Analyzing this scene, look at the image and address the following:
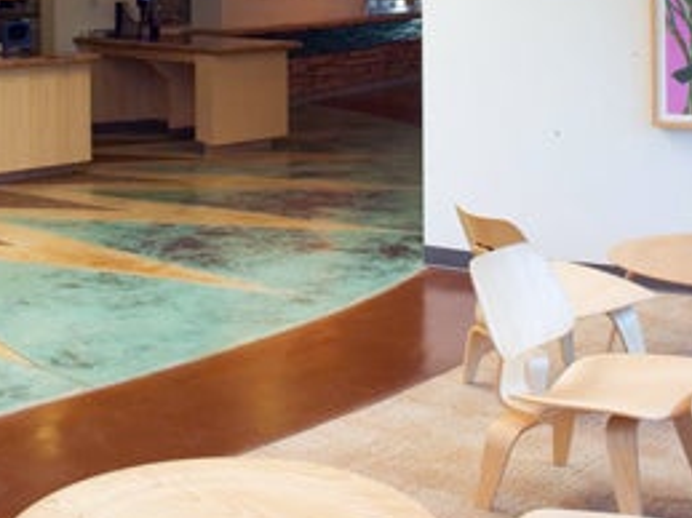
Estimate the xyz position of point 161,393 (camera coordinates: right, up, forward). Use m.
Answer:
(-0.70, -0.51, 5.38)

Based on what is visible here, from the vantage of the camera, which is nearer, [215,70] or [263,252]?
[263,252]

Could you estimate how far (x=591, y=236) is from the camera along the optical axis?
7.20 m

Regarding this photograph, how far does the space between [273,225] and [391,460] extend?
423 cm

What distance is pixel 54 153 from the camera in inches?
422

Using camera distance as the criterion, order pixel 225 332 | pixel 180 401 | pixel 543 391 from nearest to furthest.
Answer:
pixel 543 391, pixel 180 401, pixel 225 332

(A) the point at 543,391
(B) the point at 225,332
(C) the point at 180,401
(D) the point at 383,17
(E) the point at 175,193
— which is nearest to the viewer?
(A) the point at 543,391

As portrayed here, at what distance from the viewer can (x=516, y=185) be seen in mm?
7315

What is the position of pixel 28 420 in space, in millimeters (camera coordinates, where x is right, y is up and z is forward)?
(-1139, -580, 5036)

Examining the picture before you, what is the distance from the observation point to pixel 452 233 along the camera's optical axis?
24.7 feet

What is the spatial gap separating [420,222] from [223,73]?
354cm

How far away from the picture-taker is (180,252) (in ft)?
26.2

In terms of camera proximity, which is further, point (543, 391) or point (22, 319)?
point (22, 319)

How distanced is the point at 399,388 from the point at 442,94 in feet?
7.84

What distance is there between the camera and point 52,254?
7.86 metres

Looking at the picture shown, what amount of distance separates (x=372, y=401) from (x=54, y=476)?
52.2 inches

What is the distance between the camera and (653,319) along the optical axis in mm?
6529

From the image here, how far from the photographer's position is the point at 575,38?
23.1 feet

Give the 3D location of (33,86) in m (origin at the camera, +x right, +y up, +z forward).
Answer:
(-2.35, 1.29, 10.47)

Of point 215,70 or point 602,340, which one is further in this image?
point 215,70

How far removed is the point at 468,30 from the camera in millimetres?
7297

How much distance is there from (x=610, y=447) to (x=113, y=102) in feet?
33.2

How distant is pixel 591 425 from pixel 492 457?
3.09 ft
